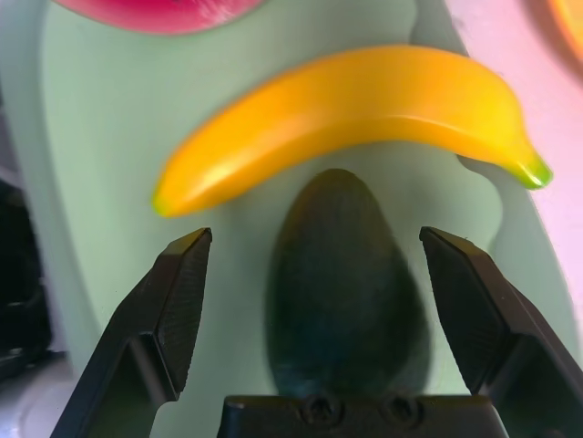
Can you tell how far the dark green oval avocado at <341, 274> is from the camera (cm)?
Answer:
Around 14.2 centimetres.
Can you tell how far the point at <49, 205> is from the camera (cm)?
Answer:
Around 16.9 centimetres.
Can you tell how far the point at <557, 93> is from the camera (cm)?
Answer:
Around 14.8 centimetres.
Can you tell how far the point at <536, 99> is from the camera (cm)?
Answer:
Around 14.9 centimetres.
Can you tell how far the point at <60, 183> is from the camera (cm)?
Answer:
Around 16.9 centimetres.
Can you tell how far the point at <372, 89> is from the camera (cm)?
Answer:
Around 13.5 centimetres.
